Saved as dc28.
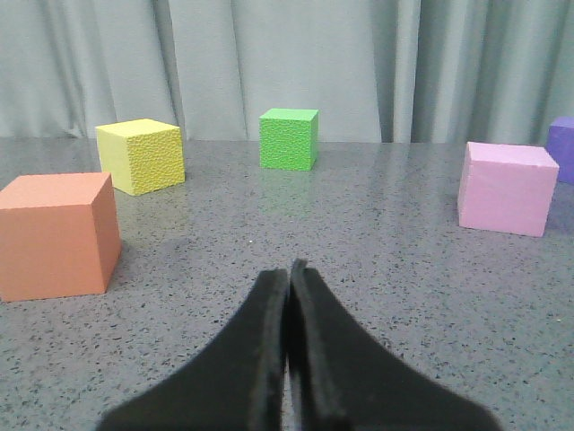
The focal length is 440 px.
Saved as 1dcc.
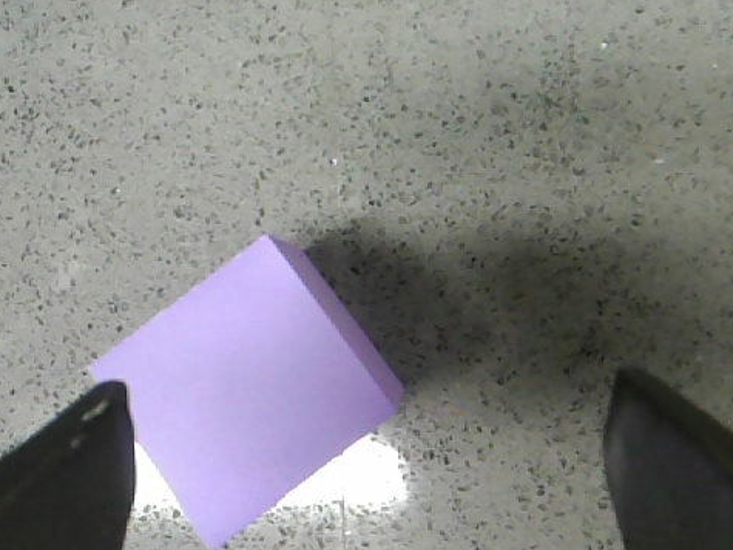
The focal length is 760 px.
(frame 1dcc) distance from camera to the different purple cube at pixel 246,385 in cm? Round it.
20 cm.

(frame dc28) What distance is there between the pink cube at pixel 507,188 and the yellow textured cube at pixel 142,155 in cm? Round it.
33 cm.

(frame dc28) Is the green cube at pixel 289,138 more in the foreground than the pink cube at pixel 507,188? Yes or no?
No.

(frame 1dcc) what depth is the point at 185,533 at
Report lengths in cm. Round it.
26 cm.

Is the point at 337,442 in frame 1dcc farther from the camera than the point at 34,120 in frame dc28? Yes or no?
No.

